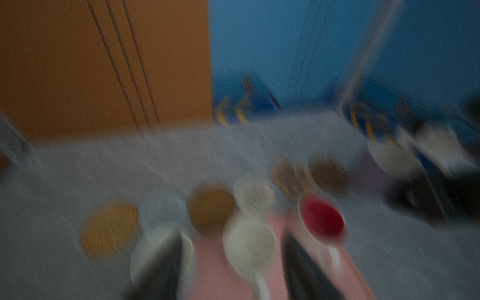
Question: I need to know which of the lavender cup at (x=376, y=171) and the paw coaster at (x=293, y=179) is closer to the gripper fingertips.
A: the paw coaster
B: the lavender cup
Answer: B

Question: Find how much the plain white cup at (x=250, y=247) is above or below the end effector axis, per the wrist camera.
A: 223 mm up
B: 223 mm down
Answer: B

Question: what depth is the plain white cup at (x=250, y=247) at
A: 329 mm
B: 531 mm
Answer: A

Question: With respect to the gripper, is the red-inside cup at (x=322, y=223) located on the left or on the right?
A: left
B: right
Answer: B

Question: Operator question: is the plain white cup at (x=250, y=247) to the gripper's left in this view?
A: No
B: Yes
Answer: A

